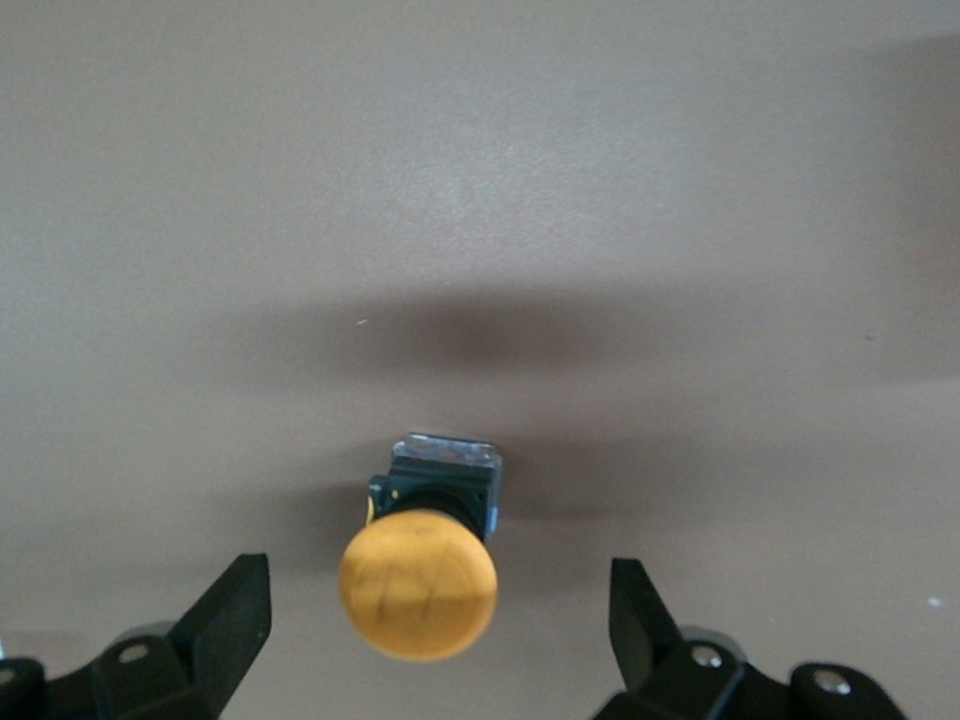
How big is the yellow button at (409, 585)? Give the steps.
Real size: about 3.8 cm
Edge pixels: (339, 585), (495, 585)
Size in pixels = 495 - 339 = 156 px
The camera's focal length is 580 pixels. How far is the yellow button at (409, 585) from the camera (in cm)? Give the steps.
Distance = focal length * real size / size in pixels = 580 * 3.8 / 156 = 14.1 cm
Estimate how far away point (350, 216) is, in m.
0.200
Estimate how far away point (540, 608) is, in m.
0.223
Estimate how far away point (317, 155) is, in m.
0.197
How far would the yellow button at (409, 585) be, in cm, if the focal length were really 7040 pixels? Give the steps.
Distance = focal length * real size / size in pixels = 7040 * 3.8 / 156 = 171.5 cm
